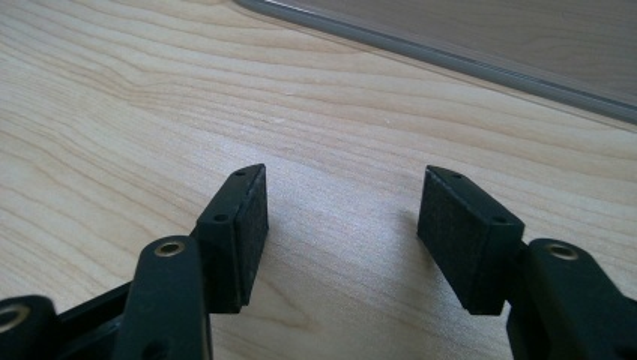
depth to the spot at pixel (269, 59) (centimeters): 15
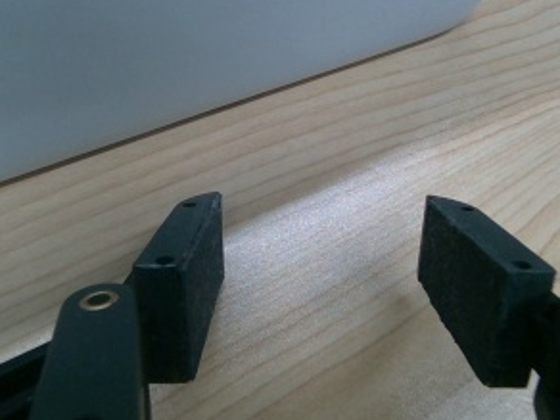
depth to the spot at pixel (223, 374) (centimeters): 10
